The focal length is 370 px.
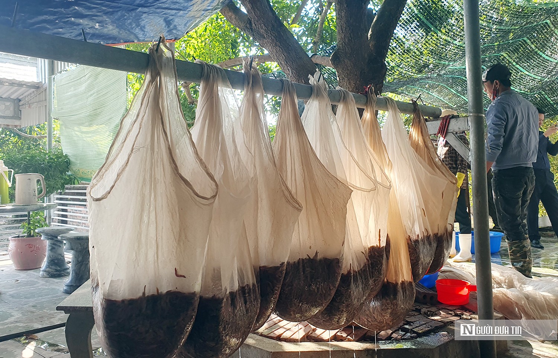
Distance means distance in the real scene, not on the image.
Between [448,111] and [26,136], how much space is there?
12043 mm

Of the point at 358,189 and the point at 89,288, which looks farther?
the point at 89,288

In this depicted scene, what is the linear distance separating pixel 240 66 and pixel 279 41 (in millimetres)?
2148

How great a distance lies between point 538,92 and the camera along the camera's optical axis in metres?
5.42

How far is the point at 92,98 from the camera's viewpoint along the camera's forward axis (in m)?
5.54

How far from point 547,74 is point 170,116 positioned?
5634 mm

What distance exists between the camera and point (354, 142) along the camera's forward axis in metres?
1.54

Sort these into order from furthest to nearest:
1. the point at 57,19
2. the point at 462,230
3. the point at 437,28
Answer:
1. the point at 462,230
2. the point at 437,28
3. the point at 57,19

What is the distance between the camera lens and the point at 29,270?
5.50 m

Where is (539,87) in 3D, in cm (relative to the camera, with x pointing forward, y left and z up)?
(525, -372, 130)

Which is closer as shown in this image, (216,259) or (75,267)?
(216,259)

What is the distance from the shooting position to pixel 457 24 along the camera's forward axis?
4.04 m

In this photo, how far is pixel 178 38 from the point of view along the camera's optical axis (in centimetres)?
200

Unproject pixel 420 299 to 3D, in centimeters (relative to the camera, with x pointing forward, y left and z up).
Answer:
(298, -115, -98)

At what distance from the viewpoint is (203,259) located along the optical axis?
3.19 ft

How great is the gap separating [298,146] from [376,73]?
200 cm

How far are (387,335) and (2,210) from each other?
3615 mm

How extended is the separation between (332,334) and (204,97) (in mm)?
1817

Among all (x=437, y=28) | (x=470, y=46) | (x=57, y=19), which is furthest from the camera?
(x=437, y=28)

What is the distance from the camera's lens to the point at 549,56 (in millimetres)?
4559

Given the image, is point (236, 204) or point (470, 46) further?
point (470, 46)

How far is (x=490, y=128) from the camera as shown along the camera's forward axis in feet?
10.5

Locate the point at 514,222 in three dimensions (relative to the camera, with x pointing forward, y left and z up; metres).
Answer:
(3.37, -2.15, -0.40)
